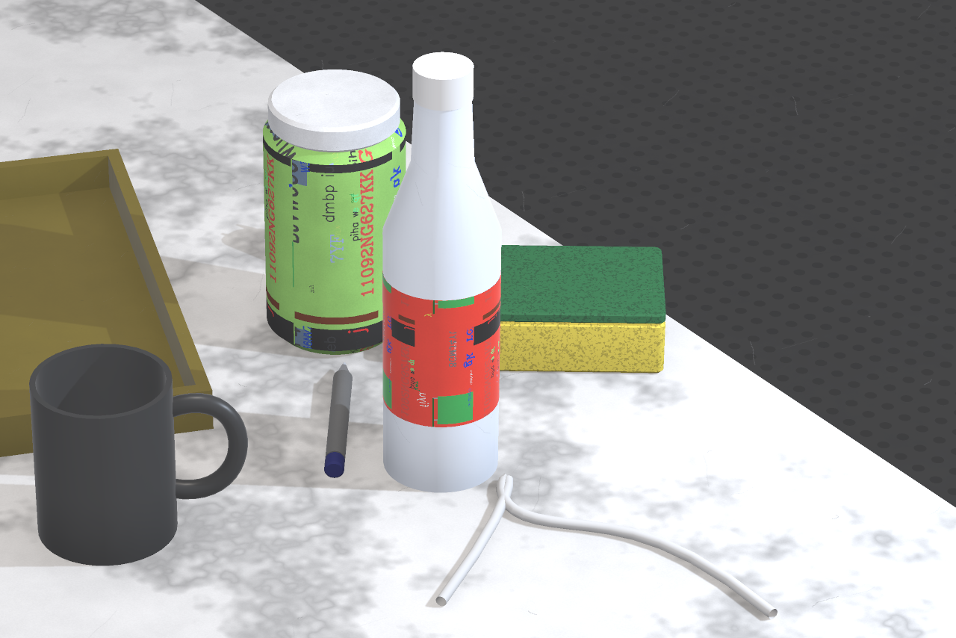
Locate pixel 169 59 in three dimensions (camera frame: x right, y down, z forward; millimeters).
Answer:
(-193, -163, 2356)

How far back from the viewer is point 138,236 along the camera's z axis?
2117 millimetres

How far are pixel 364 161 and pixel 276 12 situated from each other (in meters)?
1.805

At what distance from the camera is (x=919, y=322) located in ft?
10.723

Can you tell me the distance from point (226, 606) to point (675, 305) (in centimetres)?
147.7

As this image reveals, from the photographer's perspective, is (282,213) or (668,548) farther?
(282,213)

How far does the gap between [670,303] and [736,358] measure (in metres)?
0.105

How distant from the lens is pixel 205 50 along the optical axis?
2.367 meters

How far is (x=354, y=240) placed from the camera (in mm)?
2012

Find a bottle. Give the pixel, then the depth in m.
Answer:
(441, 296), 1.878 m

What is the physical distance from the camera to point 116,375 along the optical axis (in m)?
1.900

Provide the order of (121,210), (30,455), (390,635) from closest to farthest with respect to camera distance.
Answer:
1. (390,635)
2. (30,455)
3. (121,210)

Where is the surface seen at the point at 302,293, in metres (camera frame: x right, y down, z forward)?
(-0.095, -0.014, 2.032)

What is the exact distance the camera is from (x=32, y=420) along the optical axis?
1.864 meters

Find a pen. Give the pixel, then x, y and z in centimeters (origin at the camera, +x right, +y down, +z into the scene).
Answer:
[338,423], at (-7.3, 5.5, 197.5)

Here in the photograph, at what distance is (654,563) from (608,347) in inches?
7.15

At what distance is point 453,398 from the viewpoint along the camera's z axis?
1.910 metres

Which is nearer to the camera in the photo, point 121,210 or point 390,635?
point 390,635

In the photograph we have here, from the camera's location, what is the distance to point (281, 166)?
2.000m
